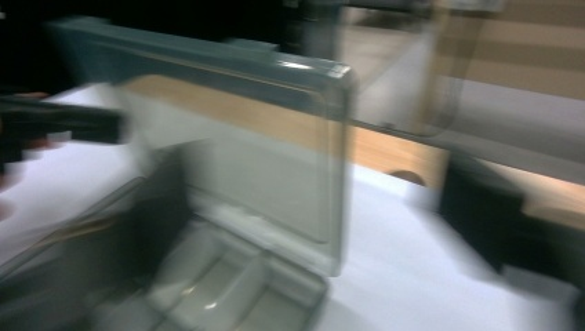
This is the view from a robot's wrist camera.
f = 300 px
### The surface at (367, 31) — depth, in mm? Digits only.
3063

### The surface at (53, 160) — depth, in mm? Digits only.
365

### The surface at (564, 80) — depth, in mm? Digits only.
1084

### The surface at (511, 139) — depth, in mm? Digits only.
1485

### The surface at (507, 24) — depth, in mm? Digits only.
1082

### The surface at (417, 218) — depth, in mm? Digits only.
268

